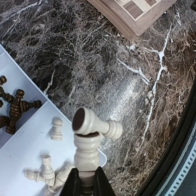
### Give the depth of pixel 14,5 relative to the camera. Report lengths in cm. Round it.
About 16cm from the camera.

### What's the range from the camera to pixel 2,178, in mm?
I'd estimate 148mm.

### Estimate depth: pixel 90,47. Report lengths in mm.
Looks like 200mm.

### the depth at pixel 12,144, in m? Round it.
I'd say 0.16m.

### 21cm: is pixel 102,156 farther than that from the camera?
No

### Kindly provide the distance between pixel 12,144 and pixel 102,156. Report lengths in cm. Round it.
It comes to 12cm.

